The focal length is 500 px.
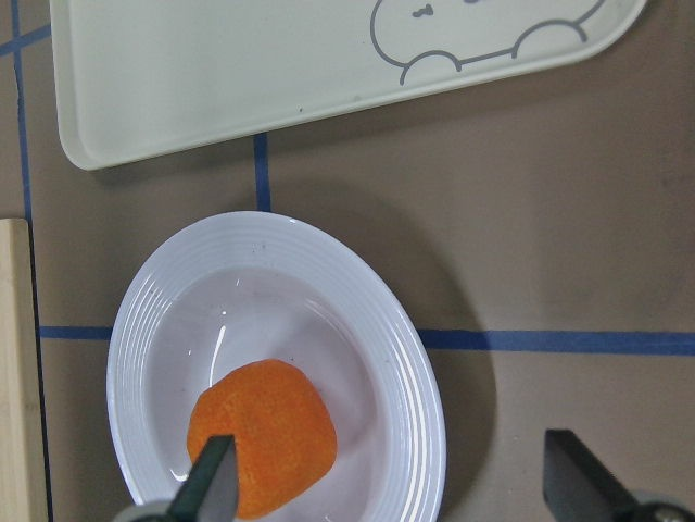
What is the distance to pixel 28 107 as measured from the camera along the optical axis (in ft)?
1.316

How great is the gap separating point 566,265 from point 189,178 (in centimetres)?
23.0

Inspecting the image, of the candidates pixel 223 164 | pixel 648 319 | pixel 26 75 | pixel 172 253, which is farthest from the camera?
pixel 26 75

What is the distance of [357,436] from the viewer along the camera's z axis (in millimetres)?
264

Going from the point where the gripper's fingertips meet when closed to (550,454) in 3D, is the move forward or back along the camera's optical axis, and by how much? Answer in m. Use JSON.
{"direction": "back", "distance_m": 0.019}

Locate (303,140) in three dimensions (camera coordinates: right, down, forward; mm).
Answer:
(-26, -69, 286)

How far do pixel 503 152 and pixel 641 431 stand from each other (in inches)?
5.39

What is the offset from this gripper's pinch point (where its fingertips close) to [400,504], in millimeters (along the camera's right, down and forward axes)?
(12, 58, 81)

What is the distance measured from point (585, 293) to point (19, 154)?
0.431m

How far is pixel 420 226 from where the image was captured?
257mm

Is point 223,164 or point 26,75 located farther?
point 26,75

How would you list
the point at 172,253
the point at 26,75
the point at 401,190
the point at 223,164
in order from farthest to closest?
the point at 26,75 → the point at 223,164 → the point at 172,253 → the point at 401,190

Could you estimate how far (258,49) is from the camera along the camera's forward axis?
0.970 ft

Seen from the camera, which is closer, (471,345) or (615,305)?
(615,305)

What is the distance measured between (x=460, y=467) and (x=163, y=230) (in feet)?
0.771

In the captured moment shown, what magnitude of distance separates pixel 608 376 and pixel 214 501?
177 mm

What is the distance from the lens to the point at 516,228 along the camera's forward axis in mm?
237

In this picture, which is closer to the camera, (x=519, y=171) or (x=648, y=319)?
(x=648, y=319)

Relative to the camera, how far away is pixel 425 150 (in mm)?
254

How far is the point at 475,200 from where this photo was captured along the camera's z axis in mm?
245

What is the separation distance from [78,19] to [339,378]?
1.054 feet

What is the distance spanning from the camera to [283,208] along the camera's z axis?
29.4 centimetres

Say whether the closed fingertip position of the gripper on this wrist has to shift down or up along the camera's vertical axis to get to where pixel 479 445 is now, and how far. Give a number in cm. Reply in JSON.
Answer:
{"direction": "down", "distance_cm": 3.2}

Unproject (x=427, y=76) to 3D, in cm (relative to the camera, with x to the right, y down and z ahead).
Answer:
(3.9, -9.2, 25.0)

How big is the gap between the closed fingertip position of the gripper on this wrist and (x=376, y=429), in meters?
0.095

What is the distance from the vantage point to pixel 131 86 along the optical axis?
34.3 cm

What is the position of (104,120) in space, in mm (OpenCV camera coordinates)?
(-173, -101, 357)
